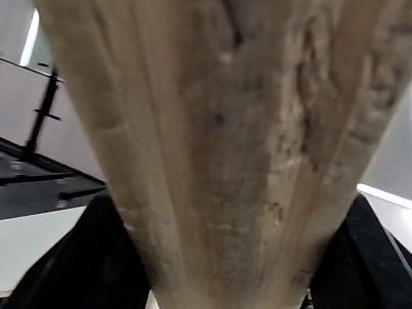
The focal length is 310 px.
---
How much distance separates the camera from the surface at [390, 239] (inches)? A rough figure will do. 2
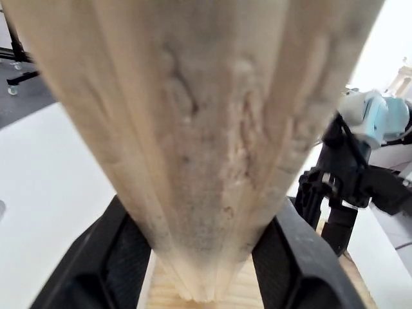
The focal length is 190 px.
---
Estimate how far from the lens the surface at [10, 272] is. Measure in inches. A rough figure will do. 7
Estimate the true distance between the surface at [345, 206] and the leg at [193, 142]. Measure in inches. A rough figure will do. 10
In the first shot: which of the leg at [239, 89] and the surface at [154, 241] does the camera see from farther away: surface at [154, 241]
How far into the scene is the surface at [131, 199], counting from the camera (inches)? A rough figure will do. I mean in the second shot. 2
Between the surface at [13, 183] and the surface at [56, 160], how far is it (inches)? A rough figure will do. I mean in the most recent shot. 2
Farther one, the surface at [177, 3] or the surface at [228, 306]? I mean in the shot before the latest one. surface at [228, 306]
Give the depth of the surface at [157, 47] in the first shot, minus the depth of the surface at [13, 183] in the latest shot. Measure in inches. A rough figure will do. -8
